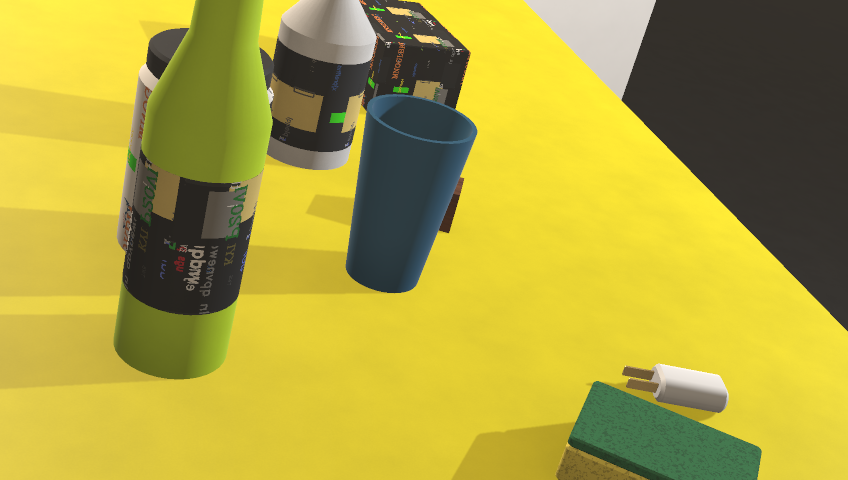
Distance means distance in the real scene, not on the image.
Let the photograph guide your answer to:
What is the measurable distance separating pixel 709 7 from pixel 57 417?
4.314m

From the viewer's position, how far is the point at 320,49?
0.807 metres

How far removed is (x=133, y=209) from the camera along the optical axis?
569 mm

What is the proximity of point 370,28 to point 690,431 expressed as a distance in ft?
1.243

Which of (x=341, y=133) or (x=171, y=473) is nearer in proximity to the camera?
(x=171, y=473)

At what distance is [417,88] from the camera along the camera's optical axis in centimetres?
97.5

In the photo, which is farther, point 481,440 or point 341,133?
point 341,133

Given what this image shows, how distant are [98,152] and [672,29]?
3553 millimetres

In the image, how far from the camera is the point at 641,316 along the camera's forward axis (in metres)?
0.778

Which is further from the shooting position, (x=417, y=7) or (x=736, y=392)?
(x=417, y=7)

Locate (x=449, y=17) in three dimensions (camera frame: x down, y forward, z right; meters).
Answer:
(-0.245, 1.275, 0.028)

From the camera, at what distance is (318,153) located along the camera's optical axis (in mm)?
846

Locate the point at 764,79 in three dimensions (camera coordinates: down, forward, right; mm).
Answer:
(-530, 3821, 1125)

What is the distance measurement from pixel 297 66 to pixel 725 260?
0.358 m

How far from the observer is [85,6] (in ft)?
3.383

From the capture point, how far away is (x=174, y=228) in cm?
55.3

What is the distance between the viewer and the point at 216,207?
551 mm
